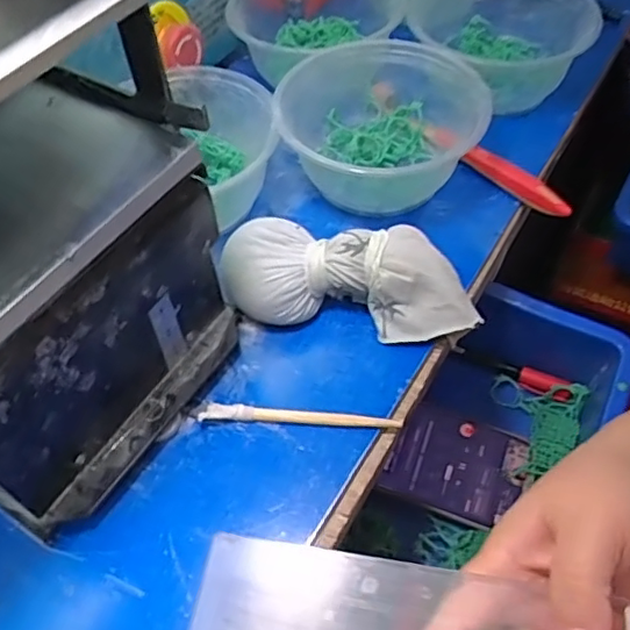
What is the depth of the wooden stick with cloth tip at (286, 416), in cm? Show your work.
Edge pixels: (195, 413), (401, 421)
True size ≈ 11.0 cm
Size in pixels = sqrt((401 - 195)^2 + (421 - 413)^2) = 206 px
Focal length ≈ 650 px
Depth = focal length * true size / size in pixels = 650 * 11.0 / 206 = 34.7 cm
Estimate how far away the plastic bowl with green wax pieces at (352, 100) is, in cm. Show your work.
Edge pixels: (275, 121), (491, 121)
True size ≈ 14.6 cm
Size in pixels = 491 - 275 = 216 px
Depth = focal length * true size / size in pixels = 650 * 14.6 / 216 = 43.9 cm
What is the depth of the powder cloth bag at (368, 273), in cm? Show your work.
Edge pixels: (219, 276), (464, 289)
True size ≈ 14.3 cm
Size in pixels = sqrt((464 - 219)^2 + (289 - 276)^2) = 245 px
Depth = focal length * true size / size in pixels = 650 * 14.3 / 245 = 37.9 cm
